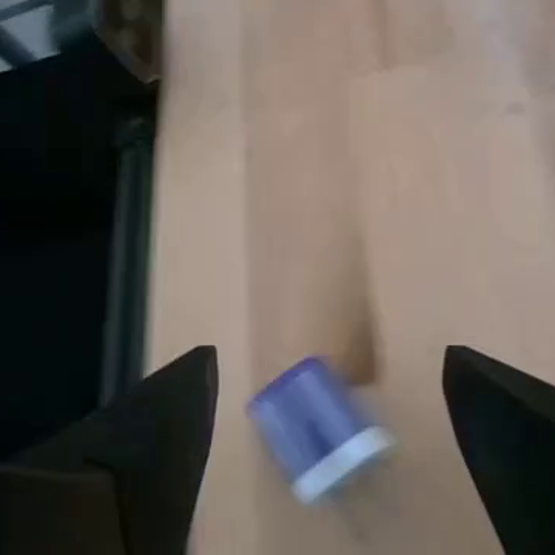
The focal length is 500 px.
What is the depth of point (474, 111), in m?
0.20
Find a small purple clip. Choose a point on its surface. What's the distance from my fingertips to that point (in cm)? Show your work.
Where the fingertips would meet: at (331, 364), depth ≈ 10.9 cm
Small purple clip: at (315, 427), depth ≈ 14.9 cm
Ahead = object depth − fingertip depth = 14.9 − 10.9 = 4.0 cm
Right of the fingertips ≈ -0.1 cm
Down from the fingertips ≈ 2.6 cm
Distance = √(ahead² + right² + down²) = √(4.0² + (-0.1)² + 2.6²) = 4.8 cm
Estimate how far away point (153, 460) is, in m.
0.07
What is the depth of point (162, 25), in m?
0.28
